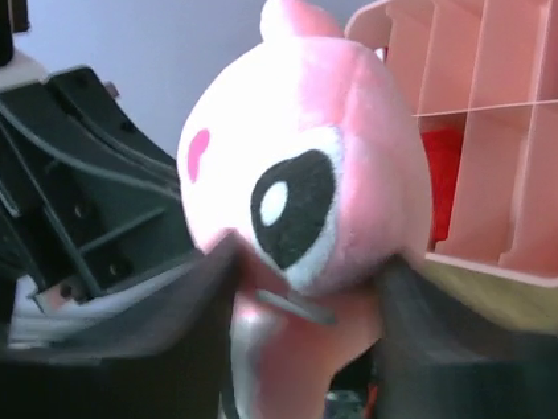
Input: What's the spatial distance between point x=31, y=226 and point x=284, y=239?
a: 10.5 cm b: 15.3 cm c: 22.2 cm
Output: b
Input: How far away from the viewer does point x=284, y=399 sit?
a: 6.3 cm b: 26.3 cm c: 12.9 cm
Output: c
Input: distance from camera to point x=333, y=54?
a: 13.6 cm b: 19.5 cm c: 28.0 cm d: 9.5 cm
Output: a
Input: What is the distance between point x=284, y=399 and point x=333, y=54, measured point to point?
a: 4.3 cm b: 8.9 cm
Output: b
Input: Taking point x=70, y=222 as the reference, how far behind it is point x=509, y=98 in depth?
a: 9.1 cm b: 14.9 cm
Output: b
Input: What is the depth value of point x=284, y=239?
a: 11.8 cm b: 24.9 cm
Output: a
